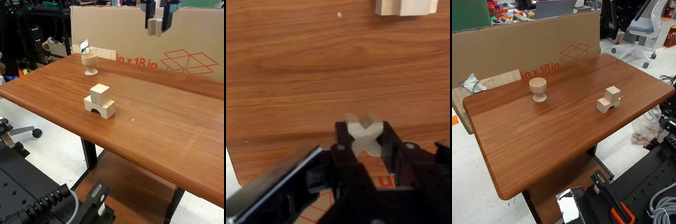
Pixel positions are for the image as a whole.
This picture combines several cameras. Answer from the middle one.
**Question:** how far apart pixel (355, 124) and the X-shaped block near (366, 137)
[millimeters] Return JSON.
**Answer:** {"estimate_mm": 11}

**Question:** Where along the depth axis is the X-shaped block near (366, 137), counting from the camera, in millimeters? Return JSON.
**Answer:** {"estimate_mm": 156}

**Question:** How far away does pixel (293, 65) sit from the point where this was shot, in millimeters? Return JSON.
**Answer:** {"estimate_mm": 303}

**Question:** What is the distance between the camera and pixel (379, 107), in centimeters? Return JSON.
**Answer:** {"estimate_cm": 34.0}

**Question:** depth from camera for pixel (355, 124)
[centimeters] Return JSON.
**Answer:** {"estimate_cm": 15.9}

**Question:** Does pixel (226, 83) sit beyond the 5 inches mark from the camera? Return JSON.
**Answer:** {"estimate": true}

